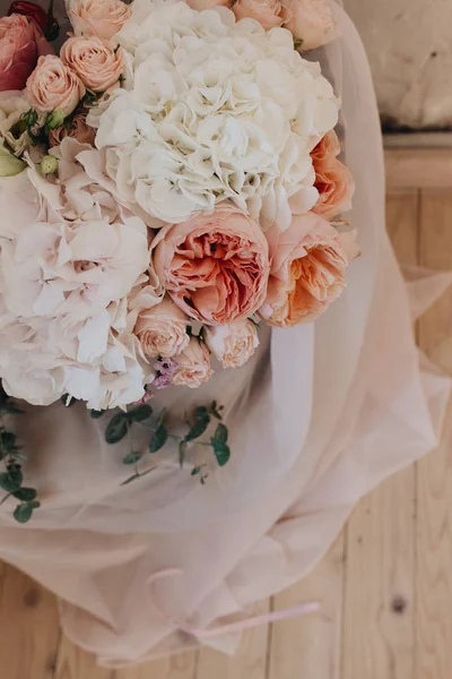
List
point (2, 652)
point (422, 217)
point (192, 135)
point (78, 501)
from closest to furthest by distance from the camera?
point (192, 135) → point (78, 501) → point (2, 652) → point (422, 217)

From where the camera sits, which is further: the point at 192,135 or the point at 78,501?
the point at 78,501

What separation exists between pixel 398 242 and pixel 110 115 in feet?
3.11

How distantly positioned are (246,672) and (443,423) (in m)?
0.50

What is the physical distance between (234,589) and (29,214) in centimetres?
77

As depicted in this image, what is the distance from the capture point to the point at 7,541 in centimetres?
91

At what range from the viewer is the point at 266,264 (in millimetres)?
513

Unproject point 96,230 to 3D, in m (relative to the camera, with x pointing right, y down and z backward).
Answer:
(-0.08, -0.07, -0.49)

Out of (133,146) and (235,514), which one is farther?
(235,514)

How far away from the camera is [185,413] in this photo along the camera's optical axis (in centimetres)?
85

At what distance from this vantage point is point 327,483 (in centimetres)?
115

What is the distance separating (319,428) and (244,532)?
188 millimetres

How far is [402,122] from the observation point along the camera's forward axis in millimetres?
1225

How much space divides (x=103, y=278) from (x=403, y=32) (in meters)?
0.75

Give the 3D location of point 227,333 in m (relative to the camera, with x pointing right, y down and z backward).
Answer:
(0.00, 0.00, -0.57)

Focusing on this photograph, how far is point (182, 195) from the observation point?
19.7 inches

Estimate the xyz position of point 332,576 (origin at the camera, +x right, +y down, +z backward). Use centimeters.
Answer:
(16, 36, -114)

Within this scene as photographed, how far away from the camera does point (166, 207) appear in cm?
50

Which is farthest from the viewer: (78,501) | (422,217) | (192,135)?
(422,217)

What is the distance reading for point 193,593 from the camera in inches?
42.9

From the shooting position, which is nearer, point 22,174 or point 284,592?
point 22,174

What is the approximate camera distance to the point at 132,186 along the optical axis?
505mm

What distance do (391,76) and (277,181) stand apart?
695mm
